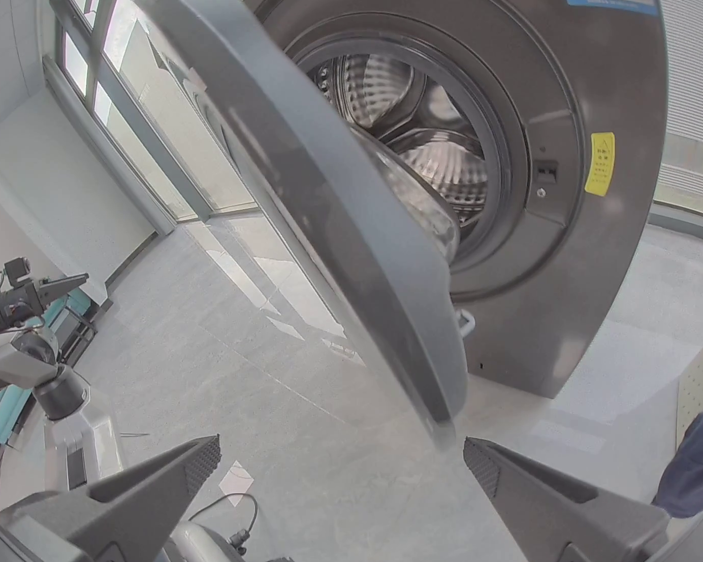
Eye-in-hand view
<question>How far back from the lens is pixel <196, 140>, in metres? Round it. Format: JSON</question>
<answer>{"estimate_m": 1.7}</answer>
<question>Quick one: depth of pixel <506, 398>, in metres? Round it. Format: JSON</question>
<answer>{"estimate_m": 0.5}</answer>
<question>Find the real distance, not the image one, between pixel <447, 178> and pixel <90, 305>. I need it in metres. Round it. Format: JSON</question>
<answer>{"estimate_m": 3.2}</answer>
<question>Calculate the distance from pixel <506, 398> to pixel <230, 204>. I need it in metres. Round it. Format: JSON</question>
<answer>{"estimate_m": 2.3}</answer>
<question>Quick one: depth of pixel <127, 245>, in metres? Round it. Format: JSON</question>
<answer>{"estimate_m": 2.7}</answer>
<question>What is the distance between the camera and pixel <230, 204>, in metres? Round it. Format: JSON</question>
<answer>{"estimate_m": 2.1}</answer>
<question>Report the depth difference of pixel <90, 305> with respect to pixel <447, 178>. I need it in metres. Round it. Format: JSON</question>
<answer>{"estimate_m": 1.4}</answer>
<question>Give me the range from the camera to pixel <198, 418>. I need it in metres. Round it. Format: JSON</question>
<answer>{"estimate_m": 0.7}</answer>
